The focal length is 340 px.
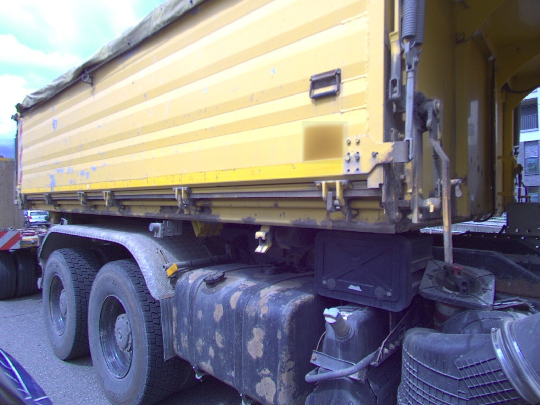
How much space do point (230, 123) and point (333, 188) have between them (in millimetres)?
797

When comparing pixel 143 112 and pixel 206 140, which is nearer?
pixel 143 112

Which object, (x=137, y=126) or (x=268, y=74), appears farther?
(x=137, y=126)

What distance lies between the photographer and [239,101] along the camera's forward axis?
60.9 inches

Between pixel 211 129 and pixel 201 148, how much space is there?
0.12m

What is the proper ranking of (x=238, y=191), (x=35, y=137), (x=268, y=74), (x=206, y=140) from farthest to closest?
(x=35, y=137) → (x=206, y=140) → (x=238, y=191) → (x=268, y=74)

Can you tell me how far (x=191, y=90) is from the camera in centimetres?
159

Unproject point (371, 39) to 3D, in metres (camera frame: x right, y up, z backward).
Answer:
(0.33, 0.51, -1.07)

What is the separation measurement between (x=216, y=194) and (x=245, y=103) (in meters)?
0.42

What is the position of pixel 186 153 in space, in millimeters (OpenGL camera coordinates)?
(-478, 271, -1928)

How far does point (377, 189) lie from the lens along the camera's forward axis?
3.62 feet

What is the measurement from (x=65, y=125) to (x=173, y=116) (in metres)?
1.95

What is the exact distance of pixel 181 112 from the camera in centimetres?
165

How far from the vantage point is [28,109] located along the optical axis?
3.87 m

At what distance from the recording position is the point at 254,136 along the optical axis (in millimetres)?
1819

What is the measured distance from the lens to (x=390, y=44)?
106 centimetres

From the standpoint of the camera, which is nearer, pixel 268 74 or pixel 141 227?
pixel 268 74

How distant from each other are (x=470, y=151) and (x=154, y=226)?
2342mm

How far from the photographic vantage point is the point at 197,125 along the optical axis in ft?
6.27

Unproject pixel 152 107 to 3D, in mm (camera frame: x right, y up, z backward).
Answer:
(-655, 514, -1897)

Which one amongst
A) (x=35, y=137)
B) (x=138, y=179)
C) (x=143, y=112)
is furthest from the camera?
(x=35, y=137)

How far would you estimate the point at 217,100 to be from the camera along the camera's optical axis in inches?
61.7

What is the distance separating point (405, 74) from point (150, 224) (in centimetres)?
246
